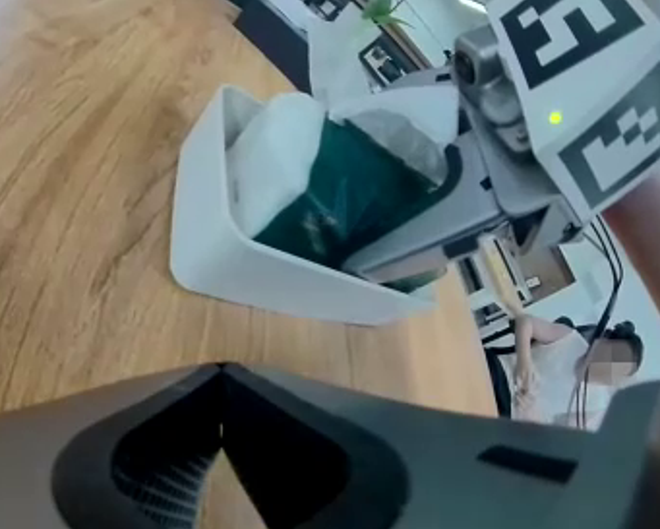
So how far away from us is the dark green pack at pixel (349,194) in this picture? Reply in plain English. About 139 millimetres.
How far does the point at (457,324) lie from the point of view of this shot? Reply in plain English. Close to 506 millimetres.
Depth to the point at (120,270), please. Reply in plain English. 117 millimetres from the camera.
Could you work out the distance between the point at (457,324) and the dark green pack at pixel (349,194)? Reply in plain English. 439 millimetres or so.
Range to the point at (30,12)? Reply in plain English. Somewhere near 97 millimetres.
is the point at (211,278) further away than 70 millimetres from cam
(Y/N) Y
